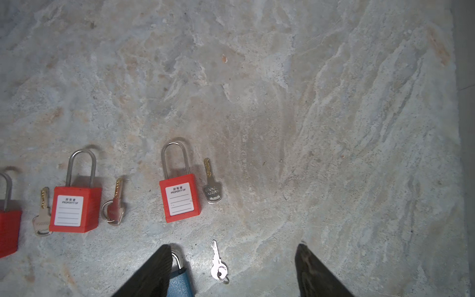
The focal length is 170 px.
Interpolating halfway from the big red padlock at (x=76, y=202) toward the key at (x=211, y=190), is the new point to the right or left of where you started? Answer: Right.
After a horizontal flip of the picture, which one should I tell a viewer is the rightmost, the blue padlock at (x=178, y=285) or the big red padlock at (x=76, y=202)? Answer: The big red padlock.
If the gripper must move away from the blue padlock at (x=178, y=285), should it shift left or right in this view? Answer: Right.
